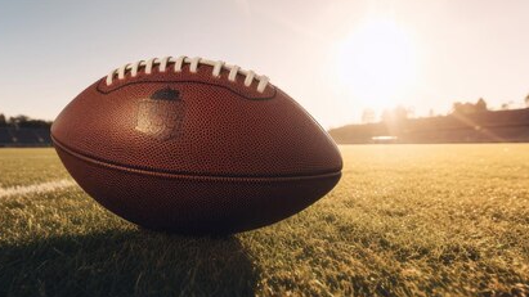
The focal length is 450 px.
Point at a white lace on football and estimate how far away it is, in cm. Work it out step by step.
Pixel: (192, 70)
Opposite edges: (108, 73), (269, 80)
Size in pixels = sqrt((269 - 108)**2 + (80 - 73)**2) = 161 px
True size ~ 15.8 cm
Distance = focal length * true size / size in pixels = 450 * 15.8 / 161 = 44.2 cm
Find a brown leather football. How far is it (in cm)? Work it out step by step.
Pixel: (196, 147)
Opposite edges: (52, 129), (340, 167)
Size in pixels = sqrt((340 - 52)**2 + (167 - 129)**2) = 290 px
True size ~ 26.8 cm
Distance = focal length * true size / size in pixels = 450 * 26.8 / 290 = 41.6 cm
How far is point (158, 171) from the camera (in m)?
0.40
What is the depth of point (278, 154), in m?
0.41
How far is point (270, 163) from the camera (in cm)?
40.5
